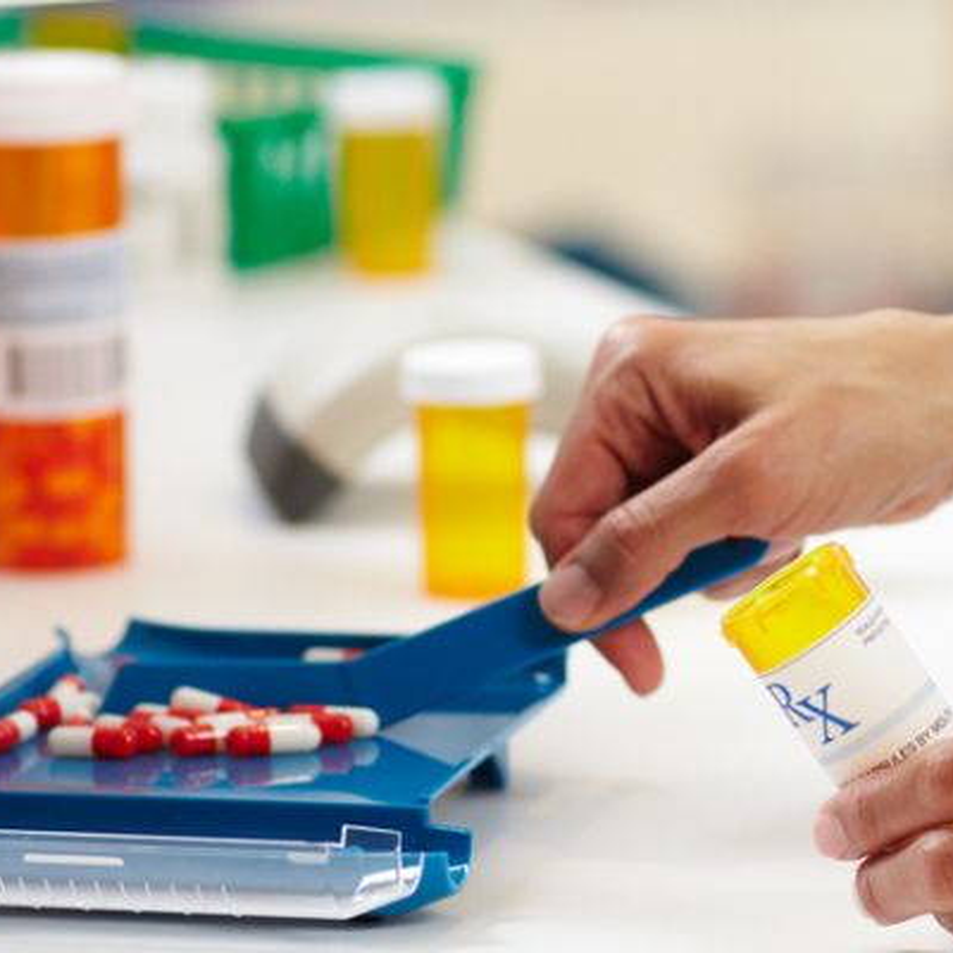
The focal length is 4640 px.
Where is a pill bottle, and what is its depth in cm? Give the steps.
Location: (41, 299)
Edges: (32, 51), (58, 565)
Size in the image = sqrt((58 - 32)**2 + (565 - 51)**2) = 515 px
True size ~ 13.3 cm
Depth = focal length * true size / size in the image = 4640 * 13.3 / 515 = 119.8 cm
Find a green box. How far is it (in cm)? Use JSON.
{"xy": [253, 129], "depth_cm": 158.6}
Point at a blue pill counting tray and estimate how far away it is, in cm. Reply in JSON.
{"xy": [227, 801], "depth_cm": 94.6}
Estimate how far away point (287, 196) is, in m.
1.619
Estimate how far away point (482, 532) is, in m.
1.199
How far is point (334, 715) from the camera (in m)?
0.995
